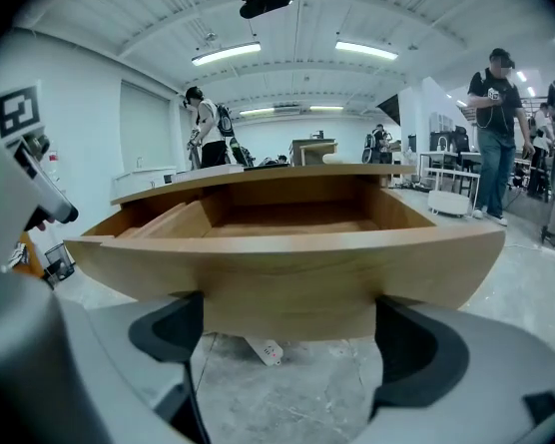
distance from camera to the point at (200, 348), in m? Around 0.355 m
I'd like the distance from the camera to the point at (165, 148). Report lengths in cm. Around 297.3 cm
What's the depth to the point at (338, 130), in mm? Around 5130 mm
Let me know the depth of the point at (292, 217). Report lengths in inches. Around 12.1 in
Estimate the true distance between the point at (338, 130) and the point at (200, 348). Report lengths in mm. Around 6763 mm
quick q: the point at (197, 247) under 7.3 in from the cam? Yep
